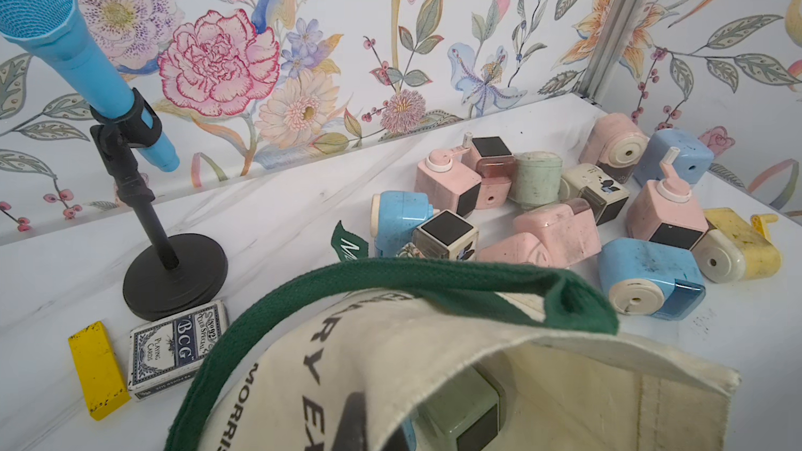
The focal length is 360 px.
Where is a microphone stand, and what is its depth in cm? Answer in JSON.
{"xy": [175, 276], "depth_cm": 40.4}
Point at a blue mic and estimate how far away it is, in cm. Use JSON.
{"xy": [30, 7], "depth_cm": 21.7}
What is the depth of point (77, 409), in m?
0.326
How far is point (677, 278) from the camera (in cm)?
36.5
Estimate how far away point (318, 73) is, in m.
0.536
